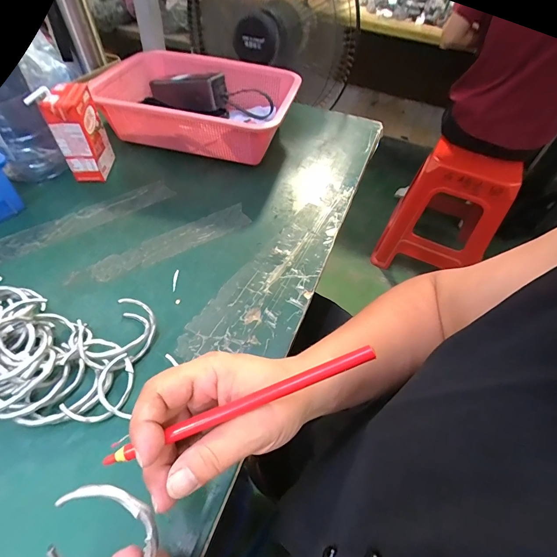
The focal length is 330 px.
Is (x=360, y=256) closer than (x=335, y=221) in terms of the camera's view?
No

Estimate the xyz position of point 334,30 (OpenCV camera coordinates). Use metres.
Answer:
(0.108, -0.477, 0.631)

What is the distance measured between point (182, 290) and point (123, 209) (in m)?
0.167

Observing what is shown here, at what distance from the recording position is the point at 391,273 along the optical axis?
1364mm

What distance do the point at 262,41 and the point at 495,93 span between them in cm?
84.0

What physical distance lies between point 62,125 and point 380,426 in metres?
0.482

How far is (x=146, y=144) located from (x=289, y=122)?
25.1cm

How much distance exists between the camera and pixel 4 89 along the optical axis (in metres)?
0.411

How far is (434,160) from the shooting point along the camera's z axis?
3.433 feet

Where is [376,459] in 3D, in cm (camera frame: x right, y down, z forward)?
(6.4, 11.8, 21.4)

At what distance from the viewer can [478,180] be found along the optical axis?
3.428ft

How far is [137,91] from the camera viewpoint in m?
0.559

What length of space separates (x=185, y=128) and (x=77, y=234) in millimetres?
212

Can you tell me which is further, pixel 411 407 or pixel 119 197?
pixel 119 197

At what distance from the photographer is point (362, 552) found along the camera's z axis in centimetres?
17.6

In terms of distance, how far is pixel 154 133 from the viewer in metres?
0.497

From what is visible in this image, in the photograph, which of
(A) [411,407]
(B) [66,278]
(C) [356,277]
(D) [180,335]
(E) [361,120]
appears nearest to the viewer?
(A) [411,407]

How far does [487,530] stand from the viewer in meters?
0.139

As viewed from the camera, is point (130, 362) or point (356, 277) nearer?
point (130, 362)

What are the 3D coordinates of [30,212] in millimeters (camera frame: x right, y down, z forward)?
(-325, -87, 430)

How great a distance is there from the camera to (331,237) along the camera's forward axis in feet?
1.407

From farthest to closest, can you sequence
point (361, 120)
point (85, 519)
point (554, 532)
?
1. point (361, 120)
2. point (85, 519)
3. point (554, 532)

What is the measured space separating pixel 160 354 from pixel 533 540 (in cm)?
28.4
